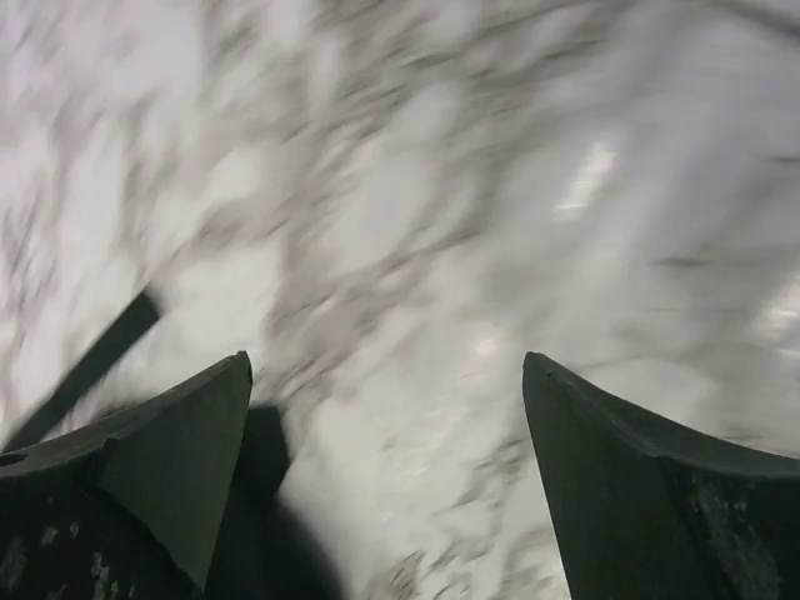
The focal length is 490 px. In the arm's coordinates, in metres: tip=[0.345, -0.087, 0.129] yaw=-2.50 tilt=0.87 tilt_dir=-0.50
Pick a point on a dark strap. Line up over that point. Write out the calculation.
Dark strap: pixel (81, 369)
Going straight down, the gripper lands at: (487, 321)
Error right in the picture ≈ -0.334 m
Error up in the picture ≈ -0.054 m
Picture right, in the arm's axes = (cos(yaw), sin(yaw)) = (cos(-2.50), sin(-2.50)) = (-0.801, -0.598)
Picture up, in the arm's axes = (-sin(yaw), cos(yaw)) = (0.598, -0.801)
Move = error right × picture right + error up × picture up = -0.334 × (-0.801, -0.598) + (-0.054) × (0.598, -0.801) = (0.235, 0.243) m
Target = tip + move = (0.345, -0.087) + (0.235, 0.243) = (0.580, 0.156) m
Distance to move = √(0.235² + 0.243²) = 0.338 m
Already lined up (within 0.02 m)? 0.338 ≥ 0.02, so no
